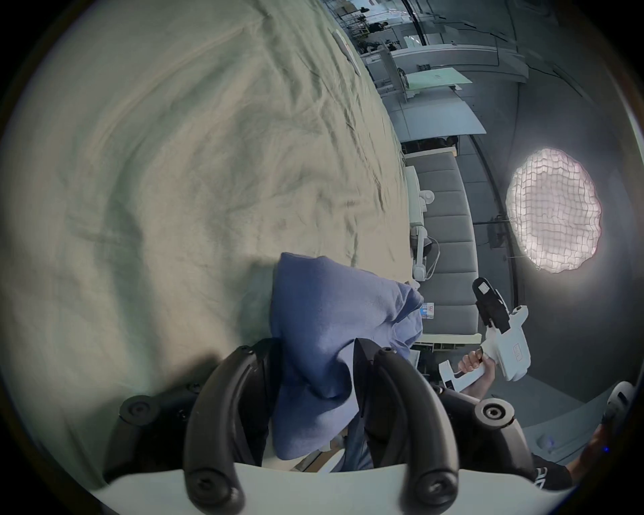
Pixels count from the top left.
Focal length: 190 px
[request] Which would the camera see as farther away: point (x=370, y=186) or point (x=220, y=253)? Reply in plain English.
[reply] The farther one is point (x=370, y=186).
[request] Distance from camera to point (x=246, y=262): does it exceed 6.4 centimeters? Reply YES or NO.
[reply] YES
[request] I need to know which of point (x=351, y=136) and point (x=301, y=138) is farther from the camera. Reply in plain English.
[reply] The farther one is point (x=351, y=136).
